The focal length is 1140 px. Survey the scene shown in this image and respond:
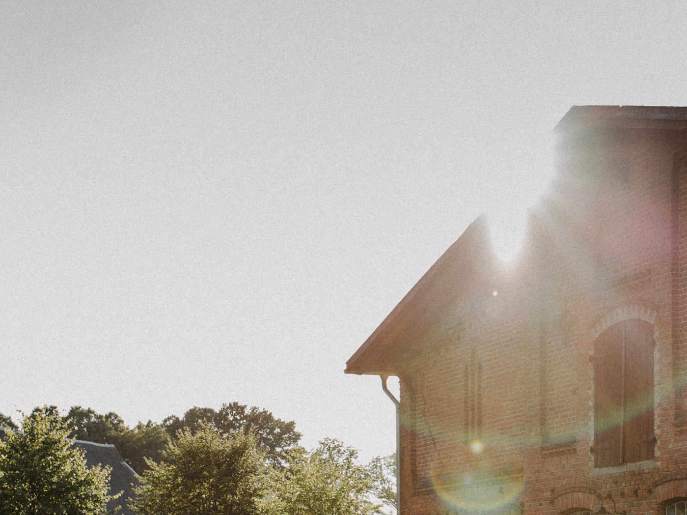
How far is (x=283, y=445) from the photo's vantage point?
80.0 m

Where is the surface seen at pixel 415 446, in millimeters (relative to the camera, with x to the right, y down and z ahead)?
(1566, 4137, 24705)

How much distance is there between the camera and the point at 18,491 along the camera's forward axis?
33.7 m

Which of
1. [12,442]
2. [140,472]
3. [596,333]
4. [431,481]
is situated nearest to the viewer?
[596,333]

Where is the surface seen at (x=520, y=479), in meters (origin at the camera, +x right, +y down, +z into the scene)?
(3.18, 4.01, 20.17)

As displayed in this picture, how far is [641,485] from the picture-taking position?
16729 millimetres

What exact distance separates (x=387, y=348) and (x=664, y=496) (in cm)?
982

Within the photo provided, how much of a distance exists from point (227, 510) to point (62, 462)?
266 inches

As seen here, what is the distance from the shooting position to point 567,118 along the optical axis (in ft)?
57.7

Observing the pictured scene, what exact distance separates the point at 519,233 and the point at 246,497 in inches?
844

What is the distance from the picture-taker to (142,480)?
40.8 metres

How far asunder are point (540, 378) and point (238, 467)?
70.8 feet

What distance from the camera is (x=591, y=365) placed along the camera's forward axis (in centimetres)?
1845

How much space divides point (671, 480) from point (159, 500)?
85.2 feet

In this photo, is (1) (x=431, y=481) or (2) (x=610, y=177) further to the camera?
(1) (x=431, y=481)

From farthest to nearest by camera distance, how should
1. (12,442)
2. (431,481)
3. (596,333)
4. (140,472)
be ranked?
(140,472), (12,442), (431,481), (596,333)

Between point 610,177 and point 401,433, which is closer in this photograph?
point 610,177

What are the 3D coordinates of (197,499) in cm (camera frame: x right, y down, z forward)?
(-488, 821, 3901)

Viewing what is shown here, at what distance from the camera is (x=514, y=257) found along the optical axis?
2101cm

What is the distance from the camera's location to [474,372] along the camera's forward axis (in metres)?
22.3

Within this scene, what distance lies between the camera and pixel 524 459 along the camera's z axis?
65.7ft

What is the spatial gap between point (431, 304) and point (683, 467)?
876 cm
